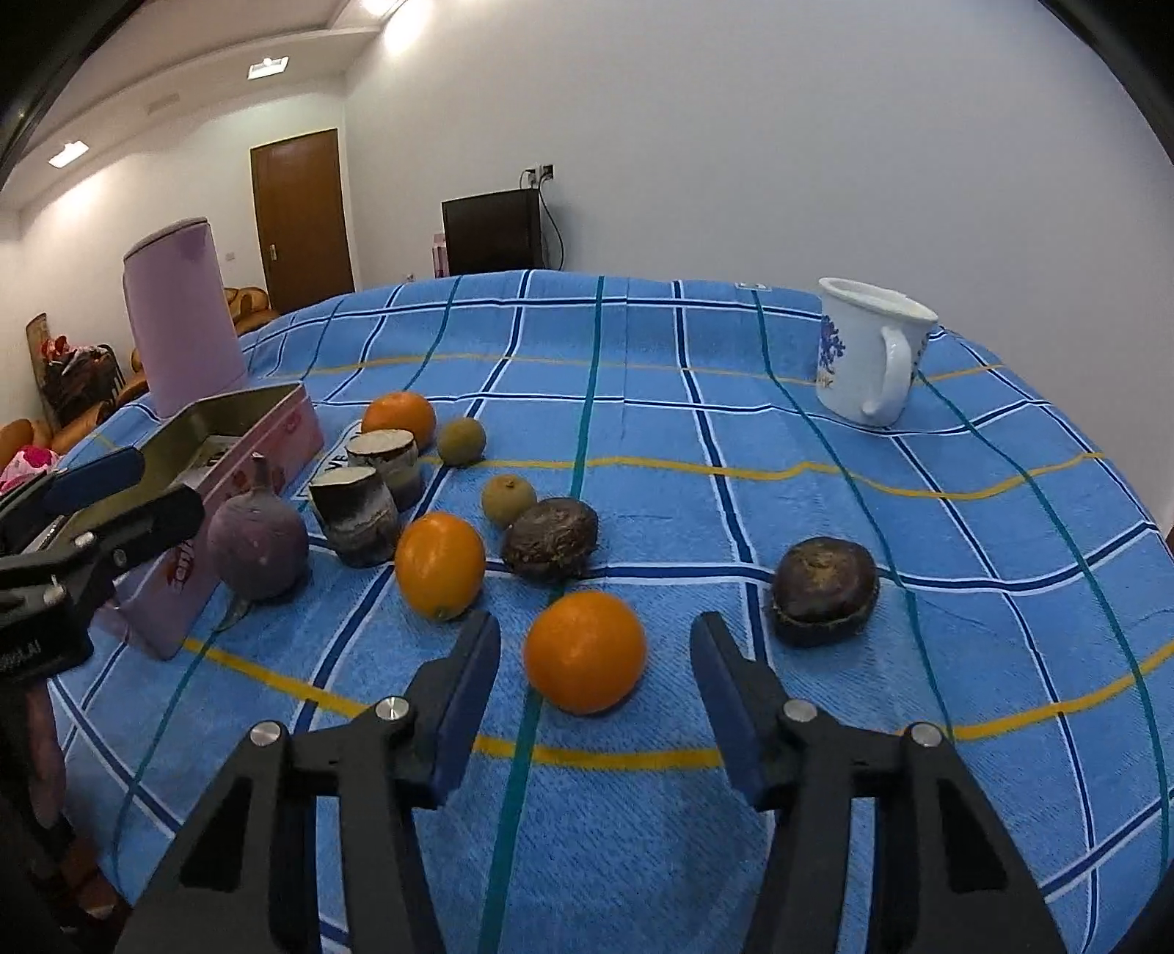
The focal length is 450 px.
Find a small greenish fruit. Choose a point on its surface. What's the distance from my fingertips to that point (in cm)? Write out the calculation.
Where the fingertips would meet: at (594, 629), depth ~ 12.9 cm
Small greenish fruit: at (462, 439), depth ~ 24.5 cm
Ahead = object depth - fingertip depth = 24.5 - 12.9 = 11.6 cm
Right of the fingertips ~ -7.3 cm
Down from the fingertips ~ -7.4 cm
Straight-line distance = sqrt(ahead**2 + right**2 + down**2) = sqrt(11.6**2 + (-7.3)**2 + (-7.4)**2) = 15.6 cm
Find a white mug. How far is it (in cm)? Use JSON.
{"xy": [874, 332], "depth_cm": 25.0}
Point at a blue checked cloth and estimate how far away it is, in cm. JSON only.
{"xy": [548, 836], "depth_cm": 10.2}
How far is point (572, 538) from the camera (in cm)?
17.0
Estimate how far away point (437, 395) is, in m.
0.330
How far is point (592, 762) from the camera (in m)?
0.122
